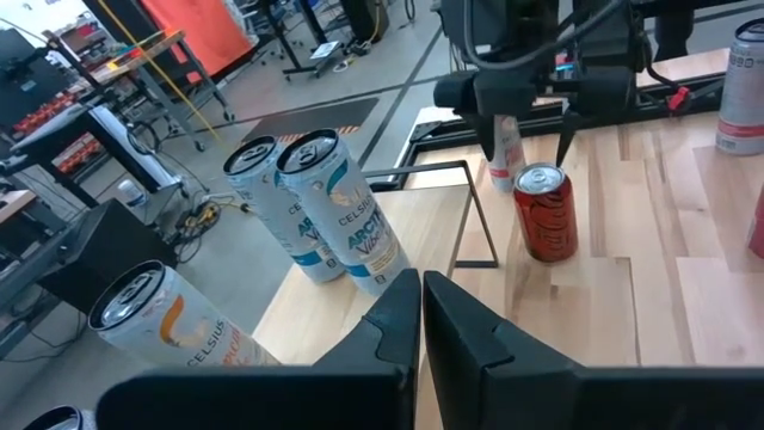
would the red cola can @ <542, 191> be more than 3.3 cm across
A) No B) Yes
-> B)
Which one is closer to the lens, the black lid @ <306, 153> or the red cola can @ <542, 191>, in this image?
A) the red cola can B) the black lid
-> B)
